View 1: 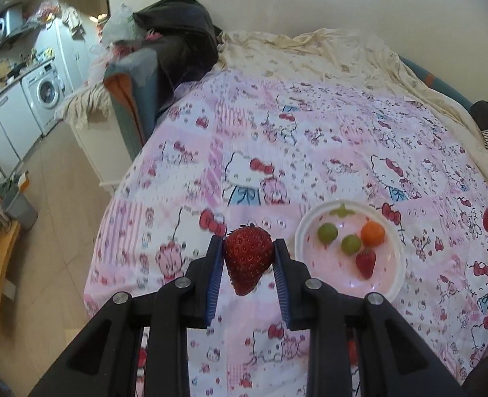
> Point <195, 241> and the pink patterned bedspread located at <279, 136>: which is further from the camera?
The pink patterned bedspread located at <279, 136>
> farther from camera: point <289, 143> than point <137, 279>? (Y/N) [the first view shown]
Y
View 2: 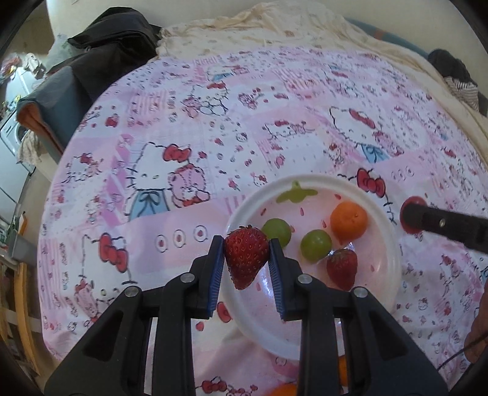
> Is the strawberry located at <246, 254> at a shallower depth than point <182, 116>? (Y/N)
Y
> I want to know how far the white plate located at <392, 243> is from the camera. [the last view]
15.9 centimeters
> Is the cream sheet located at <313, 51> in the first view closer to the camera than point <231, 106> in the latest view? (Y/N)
N
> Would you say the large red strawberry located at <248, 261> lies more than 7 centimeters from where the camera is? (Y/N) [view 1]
Y
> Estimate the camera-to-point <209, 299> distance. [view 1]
7.4 centimeters
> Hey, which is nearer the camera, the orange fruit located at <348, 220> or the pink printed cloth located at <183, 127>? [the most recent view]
The orange fruit
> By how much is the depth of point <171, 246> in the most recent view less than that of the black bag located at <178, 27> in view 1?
54.8 centimeters
